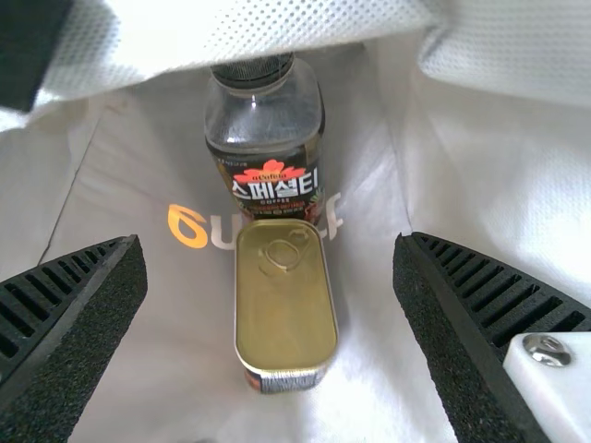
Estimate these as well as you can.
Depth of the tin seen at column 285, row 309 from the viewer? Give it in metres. 0.208
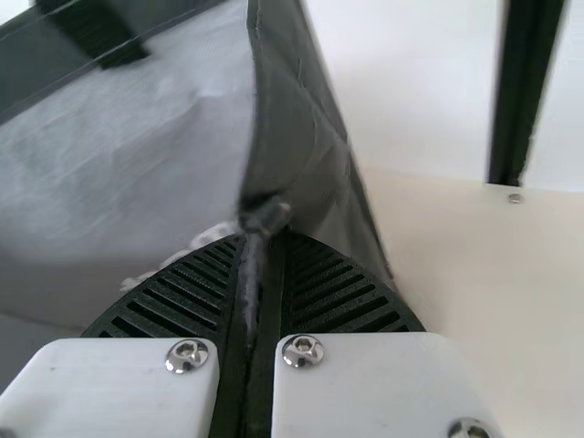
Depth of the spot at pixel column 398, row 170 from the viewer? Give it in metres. 0.526
